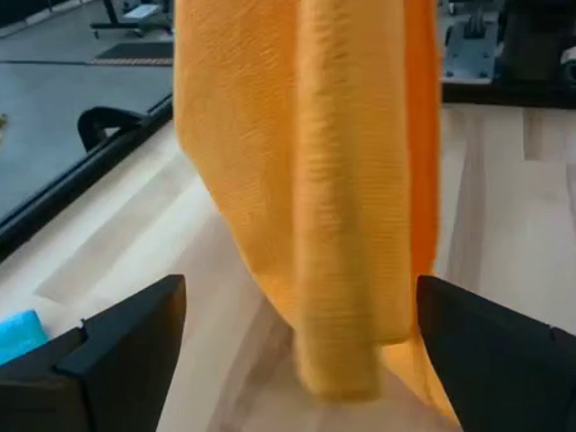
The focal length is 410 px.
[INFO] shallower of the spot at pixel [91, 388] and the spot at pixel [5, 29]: the spot at pixel [91, 388]
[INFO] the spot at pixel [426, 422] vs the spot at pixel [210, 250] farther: the spot at pixel [210, 250]
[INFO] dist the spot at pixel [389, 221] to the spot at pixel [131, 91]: 3.180 metres
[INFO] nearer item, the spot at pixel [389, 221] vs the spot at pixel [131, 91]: the spot at pixel [389, 221]
